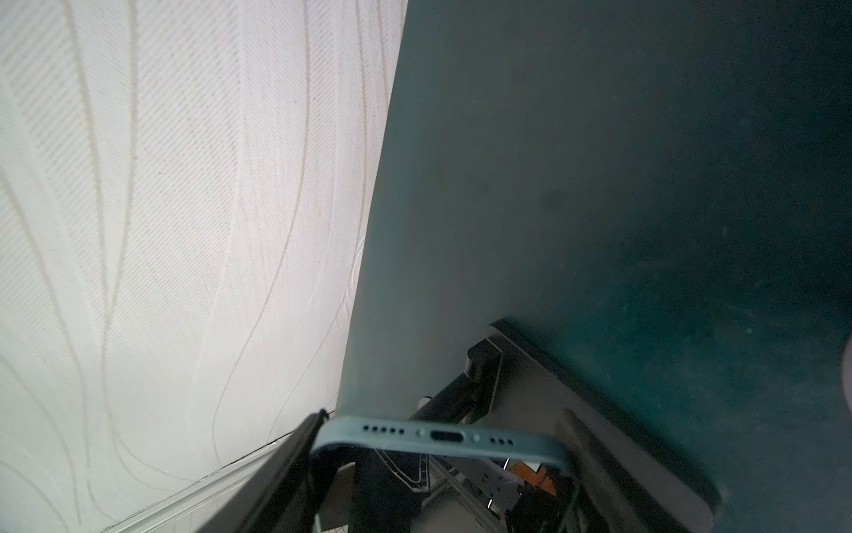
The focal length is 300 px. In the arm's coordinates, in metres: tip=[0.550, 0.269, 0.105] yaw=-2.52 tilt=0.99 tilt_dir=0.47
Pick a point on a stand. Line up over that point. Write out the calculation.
Stand: at (576, 401)
Spot straight below the gripper: (585, 338)
Error right in the image ~ 0.006 m, after correcting for the viewing angle (in raw pixels, the point is left of the landing spot)
Error up in the image ~ -0.025 m
Image right, in the arm's axes = (cos(yaw), sin(yaw)) = (cos(-2.52), sin(-2.52)) = (-0.813, -0.582)
Image up, in the arm's axes = (-sin(yaw), cos(yaw)) = (0.582, -0.813)
Move = error right * image right + error up * image up = 0.006 * (-0.813, -0.582) + (-0.025) * (0.582, -0.813) = (-0.019, 0.017) m
Target = tip + move = (0.550, 0.269) + (-0.019, 0.017) = (0.531, 0.286) m
Distance to move = sqrt((-0.019)**2 + 0.017**2) = 0.025 m
Already lined up (within 0.02 m)? 0.025 >= 0.02, so no
